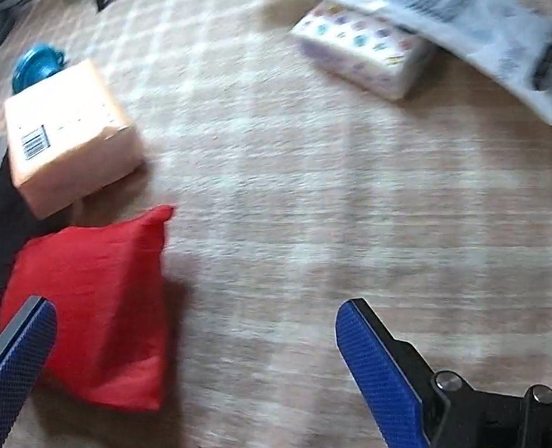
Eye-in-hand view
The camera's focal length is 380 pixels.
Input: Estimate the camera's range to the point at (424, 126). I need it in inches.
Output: 7.5
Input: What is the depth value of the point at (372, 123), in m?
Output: 0.202
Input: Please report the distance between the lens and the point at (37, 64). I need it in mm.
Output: 288
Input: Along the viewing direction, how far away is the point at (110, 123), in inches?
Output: 8.3
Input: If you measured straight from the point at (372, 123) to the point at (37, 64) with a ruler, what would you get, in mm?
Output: 310
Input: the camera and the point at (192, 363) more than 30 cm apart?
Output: No.
